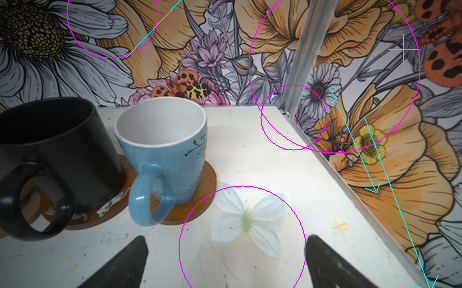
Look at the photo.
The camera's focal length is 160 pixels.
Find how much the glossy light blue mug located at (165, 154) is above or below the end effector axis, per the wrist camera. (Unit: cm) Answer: 3 cm up
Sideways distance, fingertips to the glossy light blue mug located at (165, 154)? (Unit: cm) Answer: 5 cm left
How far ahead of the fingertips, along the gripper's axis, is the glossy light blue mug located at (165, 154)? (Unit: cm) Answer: 5 cm
